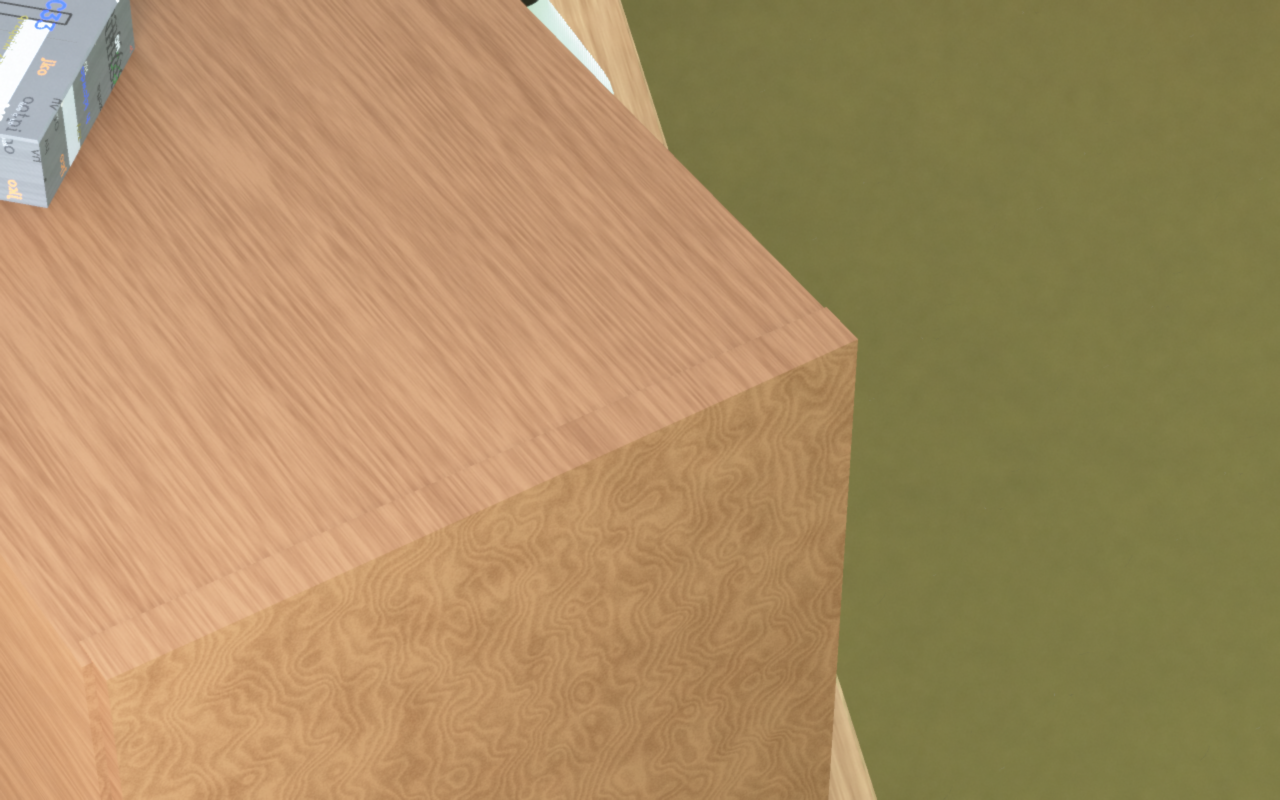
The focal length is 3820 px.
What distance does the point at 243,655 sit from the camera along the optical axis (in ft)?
3.693

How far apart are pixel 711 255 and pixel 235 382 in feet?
0.524

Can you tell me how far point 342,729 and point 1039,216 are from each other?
2.192 meters

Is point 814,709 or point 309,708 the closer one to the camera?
point 309,708

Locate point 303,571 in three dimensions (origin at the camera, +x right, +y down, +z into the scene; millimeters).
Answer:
(-99, 51, 1129)

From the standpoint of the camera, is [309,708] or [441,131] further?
[441,131]

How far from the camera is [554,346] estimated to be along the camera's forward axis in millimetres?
1198

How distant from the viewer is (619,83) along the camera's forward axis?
2.035 metres

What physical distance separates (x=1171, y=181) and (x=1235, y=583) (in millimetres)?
476

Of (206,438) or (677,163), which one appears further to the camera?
(677,163)

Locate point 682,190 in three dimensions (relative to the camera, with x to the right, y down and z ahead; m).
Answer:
(0.014, -0.069, 1.251)

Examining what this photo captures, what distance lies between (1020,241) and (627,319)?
210.6 cm

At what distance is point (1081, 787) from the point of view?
2.854m

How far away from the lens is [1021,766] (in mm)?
2868

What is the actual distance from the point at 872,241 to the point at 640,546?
2.097 metres

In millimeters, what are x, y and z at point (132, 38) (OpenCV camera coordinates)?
(-172, -122, 1295)

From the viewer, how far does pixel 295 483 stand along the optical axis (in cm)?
115.5

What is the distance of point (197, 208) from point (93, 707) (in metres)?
0.199

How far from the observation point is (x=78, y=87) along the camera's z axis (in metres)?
1.250

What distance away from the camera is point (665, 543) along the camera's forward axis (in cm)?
121.0

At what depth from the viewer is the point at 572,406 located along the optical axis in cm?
117.9
